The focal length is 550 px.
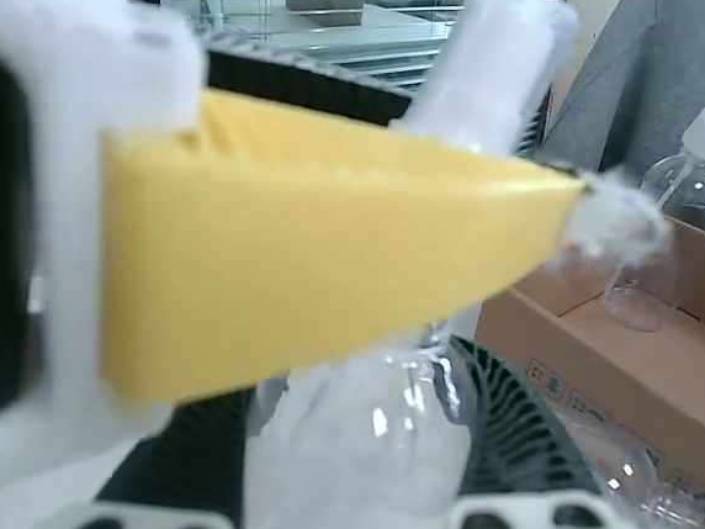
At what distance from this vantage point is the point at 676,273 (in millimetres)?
319

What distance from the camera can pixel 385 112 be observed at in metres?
0.102

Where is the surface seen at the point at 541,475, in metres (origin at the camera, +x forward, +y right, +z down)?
(0.086, 0.030, 0.033)

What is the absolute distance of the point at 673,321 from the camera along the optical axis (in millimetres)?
328

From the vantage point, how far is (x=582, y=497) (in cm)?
8.1

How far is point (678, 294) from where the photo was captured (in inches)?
12.74

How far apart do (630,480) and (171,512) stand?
0.205m

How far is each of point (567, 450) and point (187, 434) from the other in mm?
63

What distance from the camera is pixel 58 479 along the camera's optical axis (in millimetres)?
220

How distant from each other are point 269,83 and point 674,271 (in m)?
0.302

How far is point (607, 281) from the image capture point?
33.9cm

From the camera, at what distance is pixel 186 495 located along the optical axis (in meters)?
0.080

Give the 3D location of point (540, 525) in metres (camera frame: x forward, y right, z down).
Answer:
(0.075, 0.026, 0.036)

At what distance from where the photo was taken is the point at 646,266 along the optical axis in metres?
0.325

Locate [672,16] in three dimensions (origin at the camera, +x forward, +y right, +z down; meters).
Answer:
(0.418, 0.247, -0.192)

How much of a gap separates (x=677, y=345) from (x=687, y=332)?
1.8cm

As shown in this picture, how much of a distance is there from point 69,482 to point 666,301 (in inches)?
12.65

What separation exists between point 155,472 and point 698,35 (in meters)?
0.479
